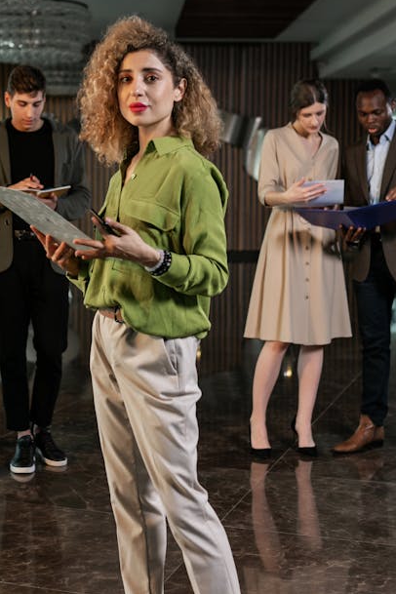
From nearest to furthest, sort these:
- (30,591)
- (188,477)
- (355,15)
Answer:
1. (188,477)
2. (30,591)
3. (355,15)

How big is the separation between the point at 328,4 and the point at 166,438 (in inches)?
483

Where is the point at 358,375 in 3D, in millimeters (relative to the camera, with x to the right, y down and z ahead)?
(1106, 536, 7380)

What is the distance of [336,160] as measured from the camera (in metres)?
5.14

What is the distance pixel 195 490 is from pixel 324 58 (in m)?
16.4

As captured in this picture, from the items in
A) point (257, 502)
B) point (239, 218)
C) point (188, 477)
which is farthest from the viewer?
point (239, 218)

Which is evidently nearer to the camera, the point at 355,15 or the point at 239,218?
the point at 355,15

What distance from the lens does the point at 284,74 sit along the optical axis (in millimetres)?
18709

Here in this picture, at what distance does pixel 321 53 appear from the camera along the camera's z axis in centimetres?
1788

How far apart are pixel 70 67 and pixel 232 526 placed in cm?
1197

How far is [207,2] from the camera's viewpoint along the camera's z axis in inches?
490

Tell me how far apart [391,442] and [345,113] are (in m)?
14.4

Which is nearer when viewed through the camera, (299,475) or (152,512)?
(152,512)

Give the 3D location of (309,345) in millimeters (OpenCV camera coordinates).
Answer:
(544, 236, 5194)

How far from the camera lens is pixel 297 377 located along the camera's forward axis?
24.0 feet

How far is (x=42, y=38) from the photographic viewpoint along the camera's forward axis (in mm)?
11679

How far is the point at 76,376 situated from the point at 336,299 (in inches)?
98.7

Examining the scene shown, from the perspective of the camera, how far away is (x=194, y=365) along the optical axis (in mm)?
2588

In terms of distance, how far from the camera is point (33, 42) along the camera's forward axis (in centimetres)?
1166

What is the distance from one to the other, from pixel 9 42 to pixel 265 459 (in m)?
7.90

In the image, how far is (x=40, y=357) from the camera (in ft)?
15.8

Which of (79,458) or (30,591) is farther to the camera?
(79,458)

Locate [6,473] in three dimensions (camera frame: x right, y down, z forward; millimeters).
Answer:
(-868, 798, 4775)
